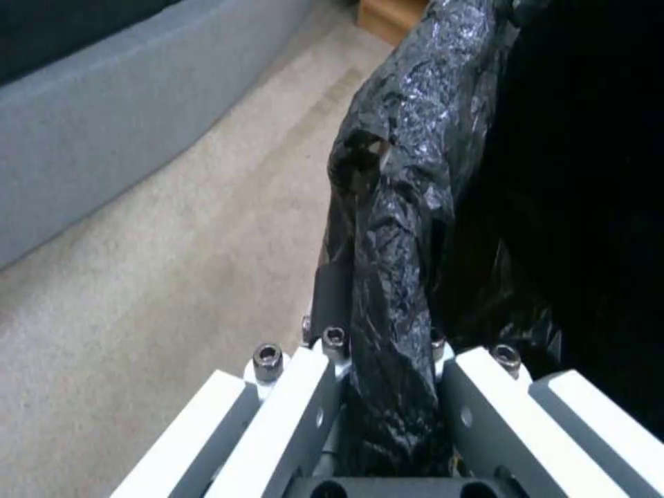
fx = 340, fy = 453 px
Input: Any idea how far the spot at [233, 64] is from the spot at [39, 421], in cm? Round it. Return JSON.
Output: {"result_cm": 56}
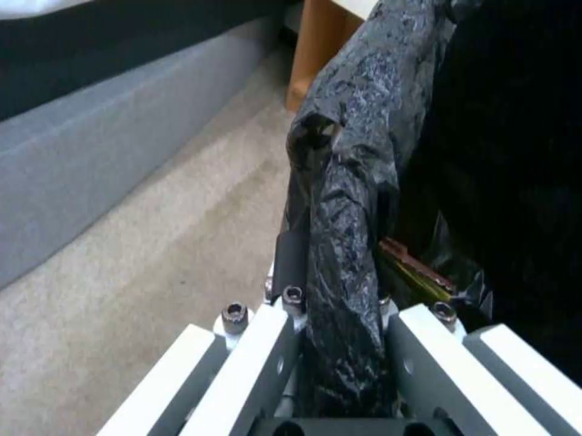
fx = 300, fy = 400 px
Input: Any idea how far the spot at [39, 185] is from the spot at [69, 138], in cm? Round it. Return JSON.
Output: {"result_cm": 7}
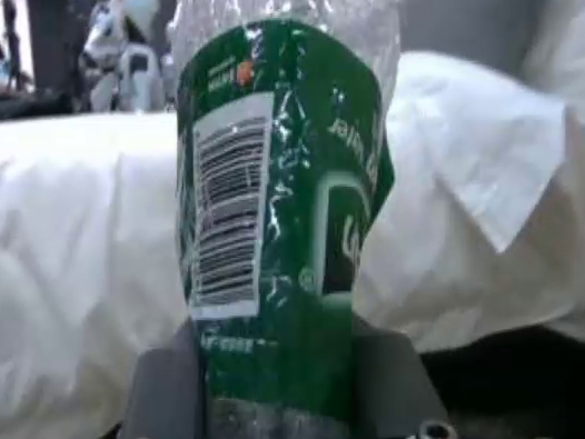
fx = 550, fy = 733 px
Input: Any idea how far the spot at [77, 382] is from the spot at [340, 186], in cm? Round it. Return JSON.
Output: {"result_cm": 56}
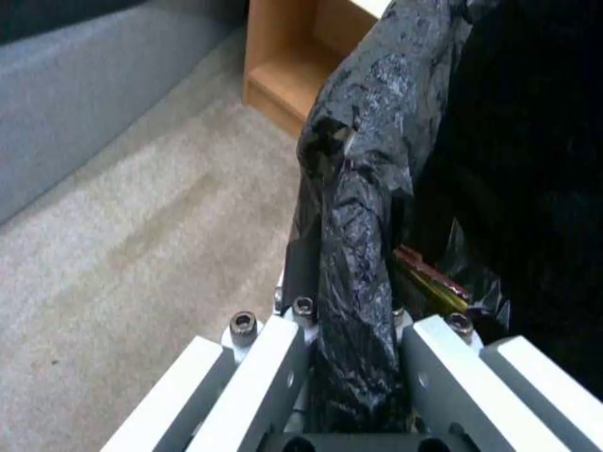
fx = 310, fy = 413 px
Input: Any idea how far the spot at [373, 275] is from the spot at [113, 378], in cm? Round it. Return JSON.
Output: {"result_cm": 45}
